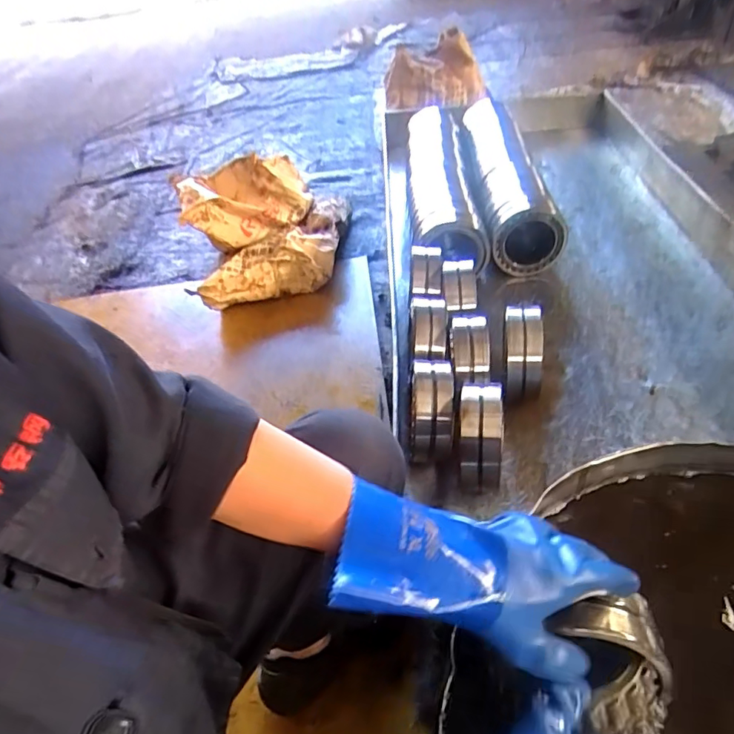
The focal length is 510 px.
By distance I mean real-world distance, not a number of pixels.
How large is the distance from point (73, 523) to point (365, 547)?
0.173m

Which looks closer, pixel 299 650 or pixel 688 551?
pixel 688 551

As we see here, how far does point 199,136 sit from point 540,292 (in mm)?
1883

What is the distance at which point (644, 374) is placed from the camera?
0.891 meters

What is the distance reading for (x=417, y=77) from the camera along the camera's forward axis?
1.978 meters

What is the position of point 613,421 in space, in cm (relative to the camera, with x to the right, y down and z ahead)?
(42.5, 9.5, 83.9)

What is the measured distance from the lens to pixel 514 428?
0.939 m

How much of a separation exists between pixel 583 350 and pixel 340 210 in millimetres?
899

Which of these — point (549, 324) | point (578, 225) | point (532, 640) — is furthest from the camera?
point (578, 225)

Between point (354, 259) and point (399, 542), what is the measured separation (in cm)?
121.2

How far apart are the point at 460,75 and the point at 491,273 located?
4.149ft

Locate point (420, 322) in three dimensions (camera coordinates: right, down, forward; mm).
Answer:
(97, -75, 898)

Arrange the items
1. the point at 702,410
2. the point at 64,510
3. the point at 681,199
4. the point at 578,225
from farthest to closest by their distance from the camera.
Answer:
the point at 578,225 → the point at 681,199 → the point at 702,410 → the point at 64,510

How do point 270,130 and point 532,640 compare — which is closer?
point 532,640

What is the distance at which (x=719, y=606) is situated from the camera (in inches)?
17.56

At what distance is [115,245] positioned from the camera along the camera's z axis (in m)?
1.731

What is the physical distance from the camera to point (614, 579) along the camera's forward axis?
36.8cm

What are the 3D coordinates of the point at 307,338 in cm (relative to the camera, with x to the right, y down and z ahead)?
(-14.5, -6.7, 131.4)

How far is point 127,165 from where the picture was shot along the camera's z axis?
2286 millimetres

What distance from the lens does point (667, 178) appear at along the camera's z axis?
3.938 ft

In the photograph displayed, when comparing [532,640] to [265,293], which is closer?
[532,640]

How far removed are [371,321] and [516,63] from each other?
190.6 cm

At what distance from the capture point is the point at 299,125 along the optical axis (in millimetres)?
2324
